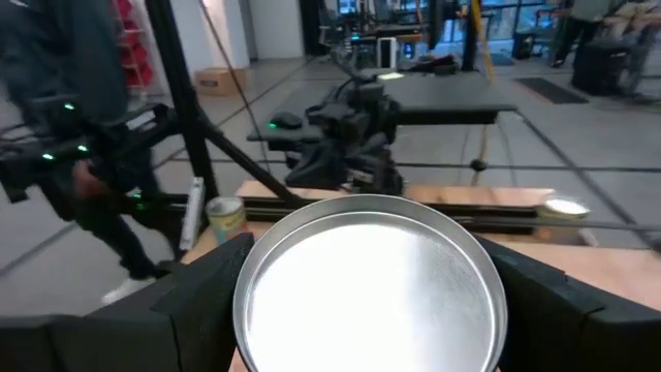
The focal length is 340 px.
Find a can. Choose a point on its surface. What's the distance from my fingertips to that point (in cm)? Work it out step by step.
Where the fingertips would meet: pixel (361, 245), depth: about 10.9 cm
Can: pixel (225, 211), depth: about 60.9 cm
Ahead = object depth - fingertip depth = 60.9 - 10.9 = 50.0 cm
Right of the fingertips: about -19.8 cm
Down from the fingertips: about 2.4 cm
Straight-line distance = sqrt(ahead^2 + right^2 + down^2) = sqrt(50.0^2 + (-19.8)^2 + 2.4^2) = 53.8 cm
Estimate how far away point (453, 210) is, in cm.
69.6
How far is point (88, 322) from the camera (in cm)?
4.2
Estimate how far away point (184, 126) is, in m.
0.65
